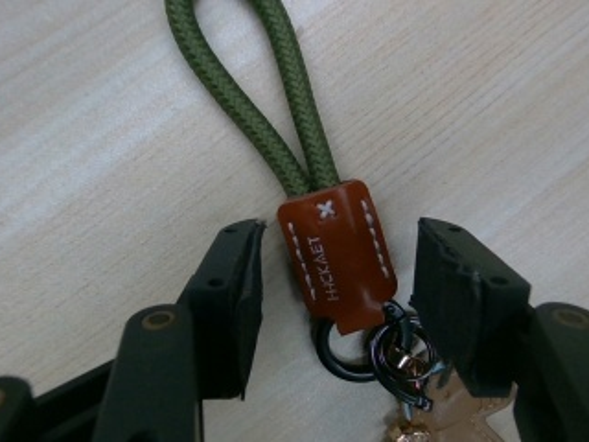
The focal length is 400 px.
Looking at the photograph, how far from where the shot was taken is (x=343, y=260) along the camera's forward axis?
10.1 cm

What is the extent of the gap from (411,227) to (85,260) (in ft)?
0.295

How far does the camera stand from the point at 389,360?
0.111m

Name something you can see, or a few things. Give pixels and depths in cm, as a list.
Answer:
- keychain [337,253]: 10.1 cm

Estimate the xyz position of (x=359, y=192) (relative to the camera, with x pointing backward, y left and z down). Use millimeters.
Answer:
(-100, -16, -7)

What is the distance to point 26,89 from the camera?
0.100 m

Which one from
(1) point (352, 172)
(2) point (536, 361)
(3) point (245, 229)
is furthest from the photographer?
(1) point (352, 172)

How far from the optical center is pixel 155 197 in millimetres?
107

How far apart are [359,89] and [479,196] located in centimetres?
4.8

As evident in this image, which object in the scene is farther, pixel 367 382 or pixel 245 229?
pixel 367 382

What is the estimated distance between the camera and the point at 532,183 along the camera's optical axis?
11.9cm

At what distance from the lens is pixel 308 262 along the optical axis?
103mm

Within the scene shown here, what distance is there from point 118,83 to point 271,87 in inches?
1.53

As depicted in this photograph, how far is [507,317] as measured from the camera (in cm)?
6.6

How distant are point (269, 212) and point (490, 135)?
0.069 m

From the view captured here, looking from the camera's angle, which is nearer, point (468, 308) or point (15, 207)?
point (468, 308)

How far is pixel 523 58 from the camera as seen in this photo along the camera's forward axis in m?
0.115

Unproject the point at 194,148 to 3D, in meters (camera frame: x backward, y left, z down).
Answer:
(-0.106, 0.026, -0.019)
